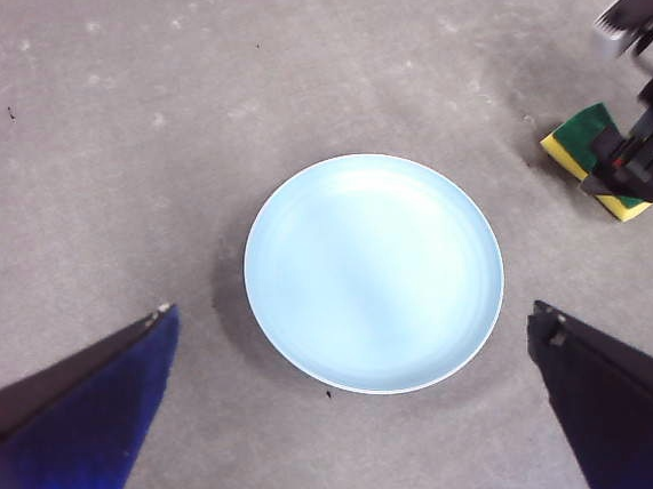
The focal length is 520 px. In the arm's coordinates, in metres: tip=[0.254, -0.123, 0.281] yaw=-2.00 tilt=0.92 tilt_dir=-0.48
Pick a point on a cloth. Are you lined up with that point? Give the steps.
Cloth: pixel (584, 141)
Going straight down, the gripper lands at: (333, 474)
Error right in the image ≈ 0.220 m
Error up in the image ≈ 0.268 m
Image right, in the arm's axes = (cos(yaw), sin(yaw)) = (cos(-2.00), sin(-2.00)) = (-0.416, -0.909)
Image up, in the arm's axes = (-sin(yaw), cos(yaw)) = (0.909, -0.416)
Move = error right × image right + error up × image up = 0.220 × (-0.416, -0.909) + 0.268 × (0.909, -0.416) = (0.152, -0.311) m
Target = tip + move = (0.254, -0.123) + (0.152, -0.311) = (0.406, -0.434) m
Length of the move = √(0.152² + (-0.311)²) = 0.346 m
Lined up (within 0.02 m)? 0.346 ≥ 0.02, so no
